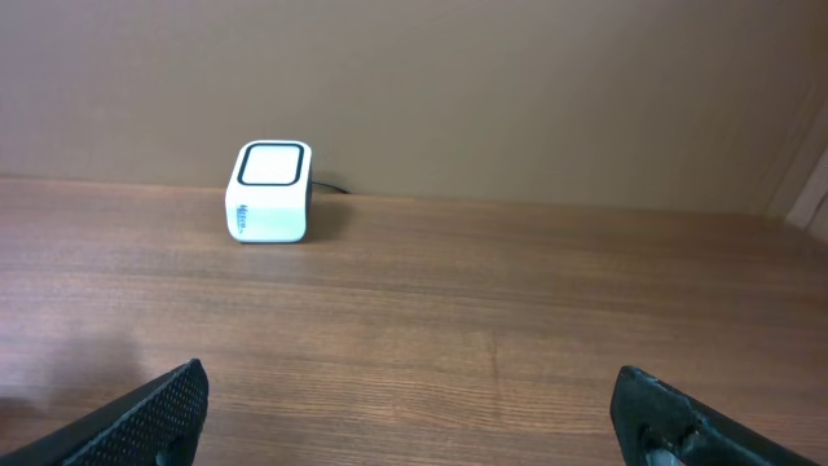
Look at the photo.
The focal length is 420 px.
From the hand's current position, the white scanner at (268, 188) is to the left.
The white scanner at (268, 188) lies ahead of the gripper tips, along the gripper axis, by 38.4 centimeters.
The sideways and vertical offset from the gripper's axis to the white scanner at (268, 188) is 16.5 centimeters to the left and 8.3 centimeters down.
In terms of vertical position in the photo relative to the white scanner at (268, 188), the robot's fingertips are further down.
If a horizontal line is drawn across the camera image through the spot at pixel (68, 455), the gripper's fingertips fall above it.
